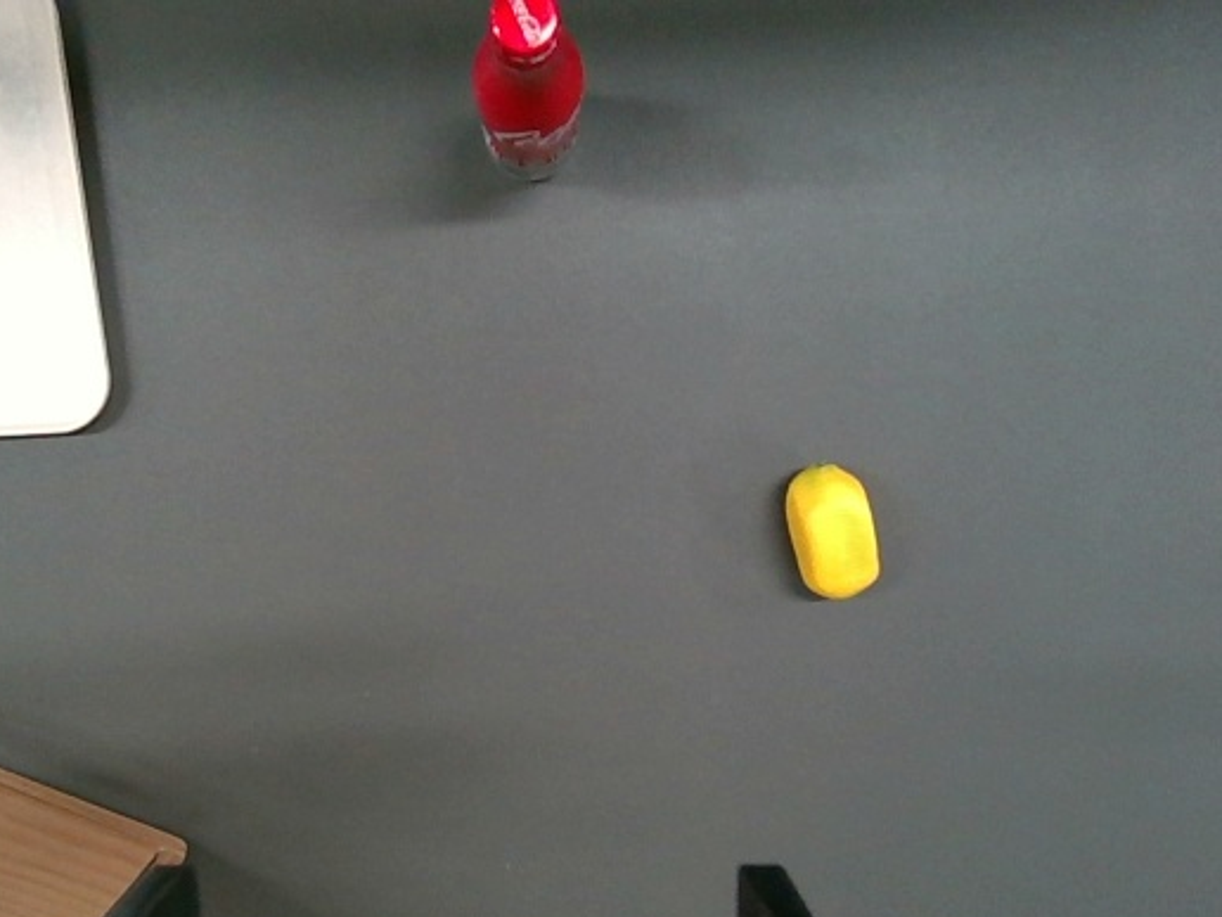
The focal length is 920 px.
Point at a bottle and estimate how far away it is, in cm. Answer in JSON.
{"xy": [529, 65], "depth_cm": 37.8}
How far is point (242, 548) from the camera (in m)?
0.582
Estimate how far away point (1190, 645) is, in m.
0.587
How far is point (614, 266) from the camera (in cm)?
54.1
